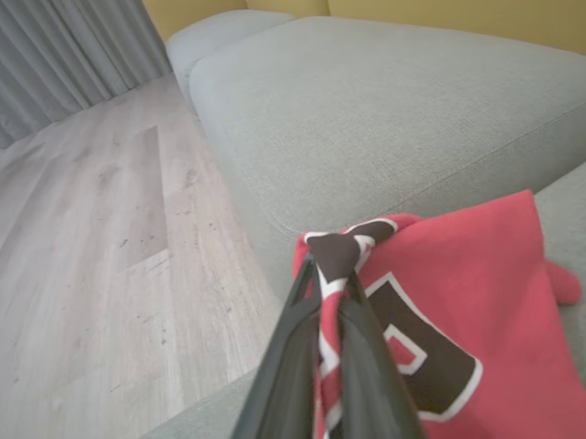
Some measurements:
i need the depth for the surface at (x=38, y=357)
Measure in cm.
79.9 centimetres.

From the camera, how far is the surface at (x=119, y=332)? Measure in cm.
76.9 centimetres.

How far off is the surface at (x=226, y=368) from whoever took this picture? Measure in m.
0.607 metres.

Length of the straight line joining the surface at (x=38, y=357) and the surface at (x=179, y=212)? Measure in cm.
53.8 centimetres.

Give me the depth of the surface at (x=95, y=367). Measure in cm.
71.5 centimetres.

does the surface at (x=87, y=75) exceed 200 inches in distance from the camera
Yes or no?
No.

